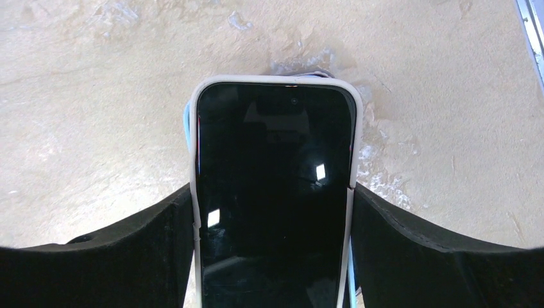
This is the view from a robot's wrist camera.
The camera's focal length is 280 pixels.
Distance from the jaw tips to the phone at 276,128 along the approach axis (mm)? 8 mm
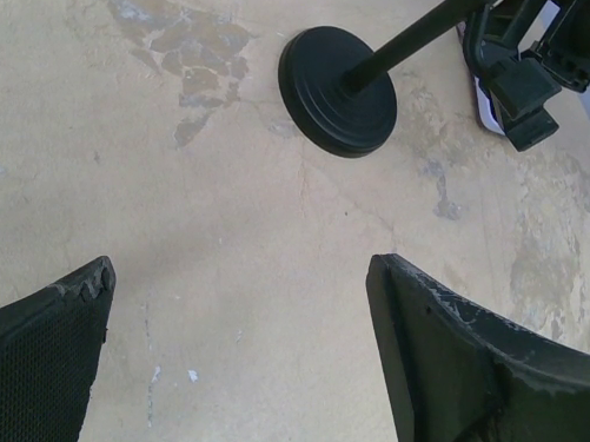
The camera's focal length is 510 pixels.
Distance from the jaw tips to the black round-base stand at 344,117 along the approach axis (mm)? 219 mm
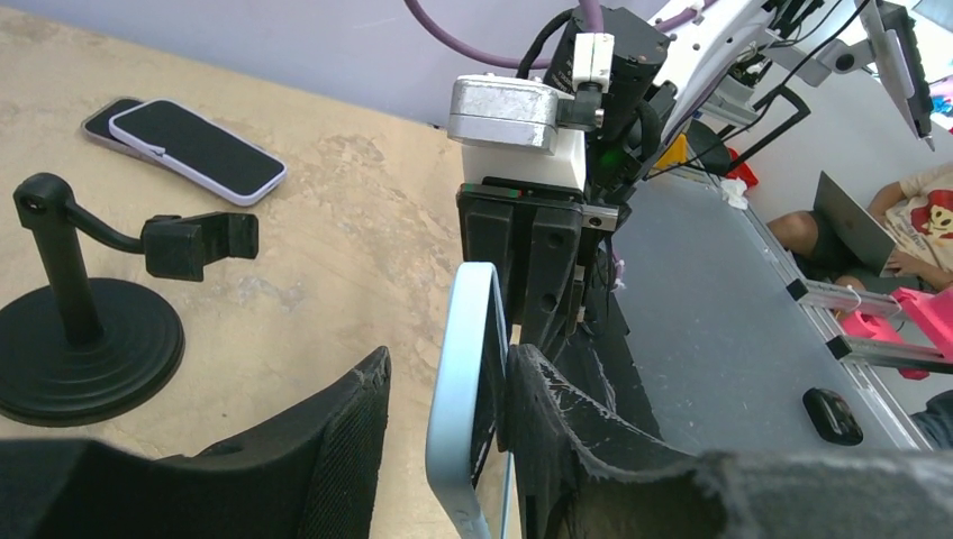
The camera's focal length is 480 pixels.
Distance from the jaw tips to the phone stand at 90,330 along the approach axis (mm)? 103 mm
